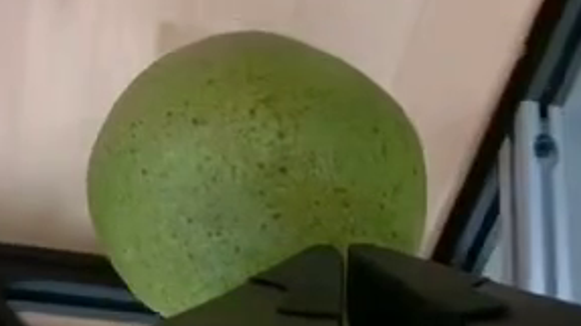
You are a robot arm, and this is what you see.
Point column 399, row 3 has a depth from the camera of 25.2 cm.
Along the camera's viewing axis, point column 92, row 286 is 28.1 cm out.
From the viewpoint of this photo, point column 452, row 1 is 25.5 cm away.
Point column 428, row 19 is at a depth of 25.7 cm.
Of point column 63, row 84 and point column 231, row 179, the one with the larger depth is point column 63, row 84.
The 3D distance between point column 63, row 84 and point column 37, row 84 comes to 1.0 cm.
The camera sees point column 37, row 84 at a depth of 24.6 cm.
